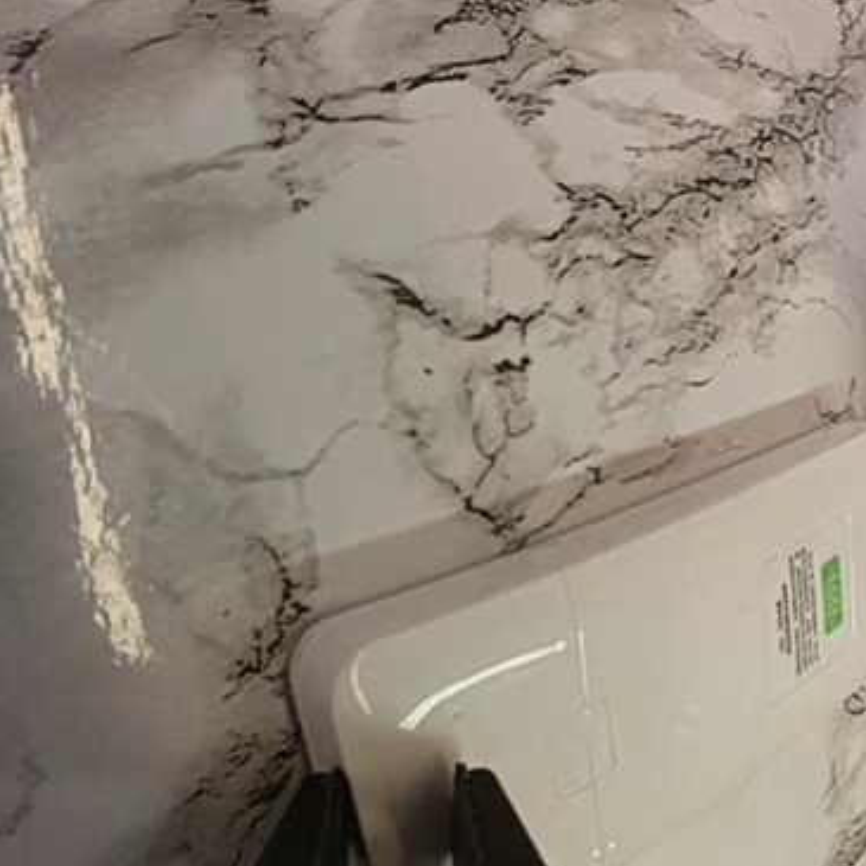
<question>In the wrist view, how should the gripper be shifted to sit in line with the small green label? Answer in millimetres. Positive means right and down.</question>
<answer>[+83, -2]</answer>
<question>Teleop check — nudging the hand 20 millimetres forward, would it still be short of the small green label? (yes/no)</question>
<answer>yes</answer>
